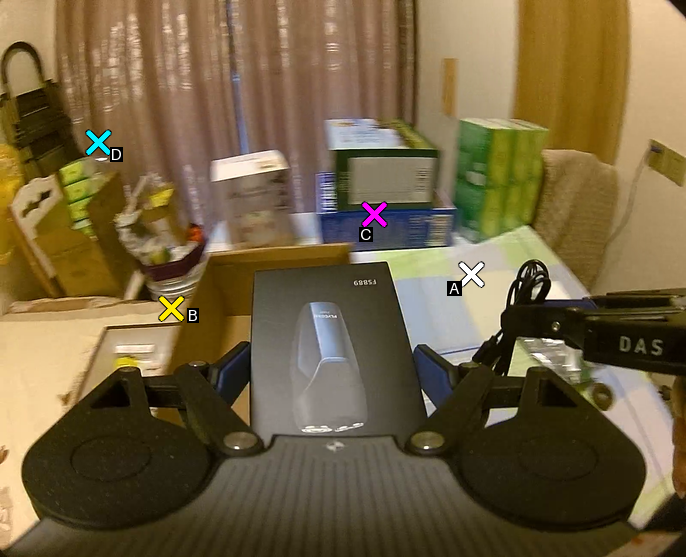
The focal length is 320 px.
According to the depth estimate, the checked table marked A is 0.583 m from the camera.
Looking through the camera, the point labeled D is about 1.285 m away.
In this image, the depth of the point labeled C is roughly 0.599 m.
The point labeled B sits 0.882 m from the camera.
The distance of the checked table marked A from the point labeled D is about 1.851 m.
